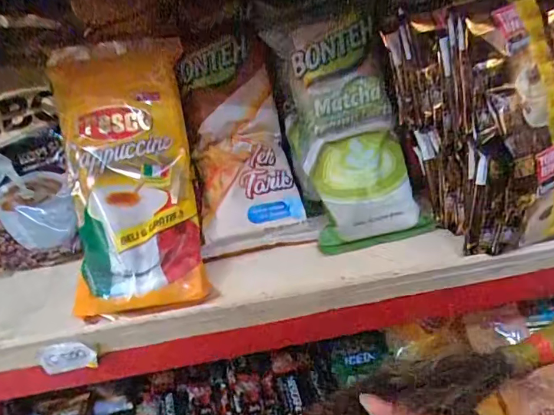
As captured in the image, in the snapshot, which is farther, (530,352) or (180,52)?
(180,52)

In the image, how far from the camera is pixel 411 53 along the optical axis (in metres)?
0.43

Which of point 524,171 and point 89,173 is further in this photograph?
point 89,173

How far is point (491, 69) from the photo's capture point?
0.37 meters

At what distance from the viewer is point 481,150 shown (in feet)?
1.27

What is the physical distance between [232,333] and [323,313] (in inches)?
3.40

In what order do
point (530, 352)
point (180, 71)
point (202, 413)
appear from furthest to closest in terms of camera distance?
point (202, 413) > point (180, 71) > point (530, 352)

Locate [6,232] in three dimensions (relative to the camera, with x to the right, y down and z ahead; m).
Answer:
(-0.274, 0.025, 0.466)

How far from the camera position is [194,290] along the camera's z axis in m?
0.42

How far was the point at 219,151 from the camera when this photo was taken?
49.7 cm

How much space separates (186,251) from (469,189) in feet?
0.89

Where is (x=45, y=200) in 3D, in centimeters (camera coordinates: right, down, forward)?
(-23.8, -0.8, 47.2)

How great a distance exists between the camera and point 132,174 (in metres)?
0.44

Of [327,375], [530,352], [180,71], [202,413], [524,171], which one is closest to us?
[530,352]

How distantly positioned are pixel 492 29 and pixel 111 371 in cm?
44.2

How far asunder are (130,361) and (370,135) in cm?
32.5

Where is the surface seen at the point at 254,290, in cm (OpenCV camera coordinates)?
(-2.1, 7.9, 43.4)

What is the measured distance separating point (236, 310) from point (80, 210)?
6.84 inches

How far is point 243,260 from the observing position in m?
0.46

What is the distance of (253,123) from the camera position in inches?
19.54

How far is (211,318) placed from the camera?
40.9 cm

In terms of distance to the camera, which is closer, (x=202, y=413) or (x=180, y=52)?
(x=180, y=52)

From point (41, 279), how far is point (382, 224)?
14.04 inches
